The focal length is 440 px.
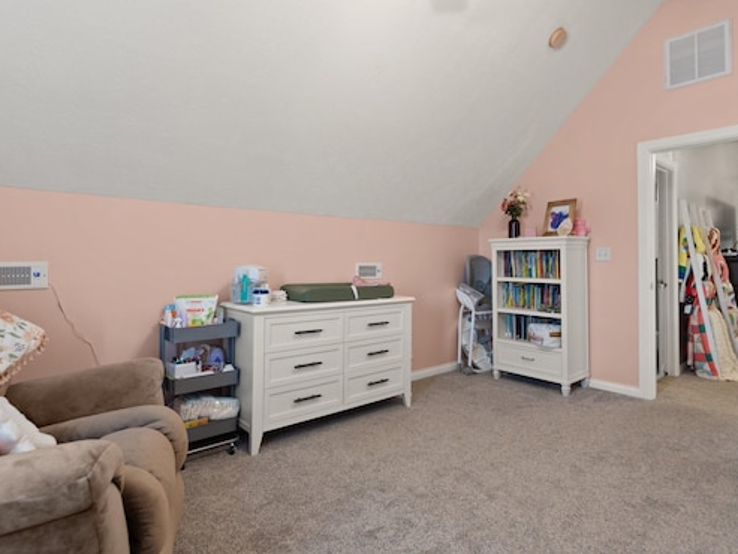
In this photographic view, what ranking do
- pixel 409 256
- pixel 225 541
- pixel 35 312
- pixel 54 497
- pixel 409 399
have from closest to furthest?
pixel 54 497, pixel 225 541, pixel 35 312, pixel 409 399, pixel 409 256

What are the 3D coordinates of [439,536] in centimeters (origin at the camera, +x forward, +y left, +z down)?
(174, -27, 100)

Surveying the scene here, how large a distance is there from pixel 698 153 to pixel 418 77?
156 inches

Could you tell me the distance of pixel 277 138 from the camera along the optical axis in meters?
2.62

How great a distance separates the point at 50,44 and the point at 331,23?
4.11 ft

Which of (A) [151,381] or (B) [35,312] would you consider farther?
(B) [35,312]

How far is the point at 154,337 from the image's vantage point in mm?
2552

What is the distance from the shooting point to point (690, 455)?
8.04ft

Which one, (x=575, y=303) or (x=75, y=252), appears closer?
(x=75, y=252)

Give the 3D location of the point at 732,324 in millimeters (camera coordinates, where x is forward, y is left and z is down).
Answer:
(4463, -3615, 463)

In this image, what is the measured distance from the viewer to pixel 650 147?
3.41 metres

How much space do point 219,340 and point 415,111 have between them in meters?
1.98

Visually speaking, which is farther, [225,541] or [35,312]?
[35,312]

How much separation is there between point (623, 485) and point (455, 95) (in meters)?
2.51

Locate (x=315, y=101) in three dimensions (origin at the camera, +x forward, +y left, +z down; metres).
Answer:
(2.54, 0.31, -1.02)

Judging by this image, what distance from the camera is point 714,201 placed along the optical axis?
5.28 meters

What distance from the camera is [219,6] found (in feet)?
6.38

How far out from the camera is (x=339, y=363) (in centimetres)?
286

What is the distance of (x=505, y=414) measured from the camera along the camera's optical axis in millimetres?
3111

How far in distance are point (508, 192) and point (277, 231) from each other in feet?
7.83

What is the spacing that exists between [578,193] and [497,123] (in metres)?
0.99

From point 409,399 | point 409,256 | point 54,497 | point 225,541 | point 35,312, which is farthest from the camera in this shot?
point 409,256

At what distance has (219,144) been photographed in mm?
2474
